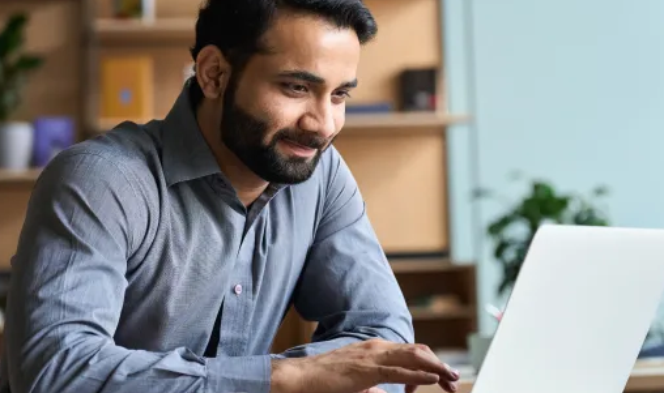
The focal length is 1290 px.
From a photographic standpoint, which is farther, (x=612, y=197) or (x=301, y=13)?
(x=612, y=197)

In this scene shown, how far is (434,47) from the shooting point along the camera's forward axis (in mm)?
5502

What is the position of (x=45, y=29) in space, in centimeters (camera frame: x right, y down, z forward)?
(-121, -71, 543)

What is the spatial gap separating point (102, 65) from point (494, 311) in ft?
10.5

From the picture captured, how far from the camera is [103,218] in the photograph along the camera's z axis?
1649mm

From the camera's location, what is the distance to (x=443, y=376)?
4.94 feet

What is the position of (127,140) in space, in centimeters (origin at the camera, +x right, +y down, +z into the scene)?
(-29, -8, 180)

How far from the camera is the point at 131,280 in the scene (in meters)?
1.77

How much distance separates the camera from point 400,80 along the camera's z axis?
5.42m

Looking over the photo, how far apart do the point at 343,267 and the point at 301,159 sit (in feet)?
0.85

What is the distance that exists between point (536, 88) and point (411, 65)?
0.63 meters

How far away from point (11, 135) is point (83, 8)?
655mm

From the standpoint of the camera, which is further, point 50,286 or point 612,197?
point 612,197

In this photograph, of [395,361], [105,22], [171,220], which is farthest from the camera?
[105,22]

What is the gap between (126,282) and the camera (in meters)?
1.67

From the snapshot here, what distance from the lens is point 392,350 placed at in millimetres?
1524

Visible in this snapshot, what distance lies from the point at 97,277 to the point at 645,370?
147cm

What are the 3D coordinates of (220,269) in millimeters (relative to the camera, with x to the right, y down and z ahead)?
(-161, 105, 1852)

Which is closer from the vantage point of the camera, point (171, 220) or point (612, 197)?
point (171, 220)

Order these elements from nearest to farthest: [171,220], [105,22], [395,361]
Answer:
[395,361], [171,220], [105,22]

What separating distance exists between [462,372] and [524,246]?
4.10ft

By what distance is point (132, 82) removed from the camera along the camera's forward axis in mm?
5240

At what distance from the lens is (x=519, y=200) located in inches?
223
